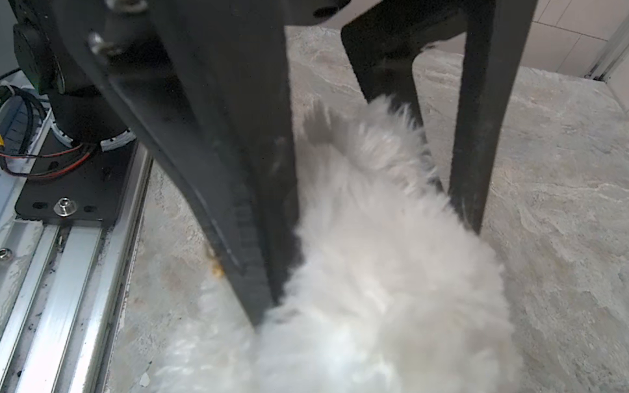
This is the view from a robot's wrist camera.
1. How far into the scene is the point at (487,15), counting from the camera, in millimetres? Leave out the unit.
95
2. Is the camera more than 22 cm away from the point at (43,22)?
Yes.
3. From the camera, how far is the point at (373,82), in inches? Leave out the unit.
5
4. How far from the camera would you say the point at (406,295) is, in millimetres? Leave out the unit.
69
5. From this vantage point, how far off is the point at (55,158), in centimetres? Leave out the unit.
41
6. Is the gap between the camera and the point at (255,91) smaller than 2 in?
No.
